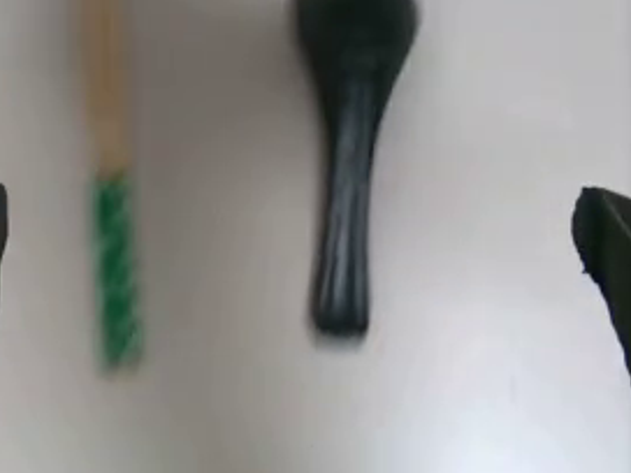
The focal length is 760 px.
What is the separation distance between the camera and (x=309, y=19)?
0.979ft

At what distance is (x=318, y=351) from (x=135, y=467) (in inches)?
3.40

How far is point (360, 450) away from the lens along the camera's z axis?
0.31 meters

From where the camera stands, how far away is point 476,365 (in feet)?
1.02

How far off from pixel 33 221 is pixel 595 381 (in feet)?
0.76

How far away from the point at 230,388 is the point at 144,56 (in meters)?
0.14

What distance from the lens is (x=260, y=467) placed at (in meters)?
0.30

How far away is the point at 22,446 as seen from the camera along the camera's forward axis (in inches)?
11.55

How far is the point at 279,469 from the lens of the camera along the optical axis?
0.997 ft

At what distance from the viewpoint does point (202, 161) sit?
30.3 cm

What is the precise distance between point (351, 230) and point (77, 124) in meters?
0.12

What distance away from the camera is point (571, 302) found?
0.31 metres

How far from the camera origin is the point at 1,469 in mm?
292

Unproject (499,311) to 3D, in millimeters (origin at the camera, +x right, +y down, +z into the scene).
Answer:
(72, 30, 312)

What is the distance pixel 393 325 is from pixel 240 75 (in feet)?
0.38

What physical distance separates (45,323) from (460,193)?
173 millimetres

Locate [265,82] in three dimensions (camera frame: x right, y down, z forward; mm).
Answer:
(-21, -62, 306)

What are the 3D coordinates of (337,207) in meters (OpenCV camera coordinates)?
(0.007, -0.011, 0.300)
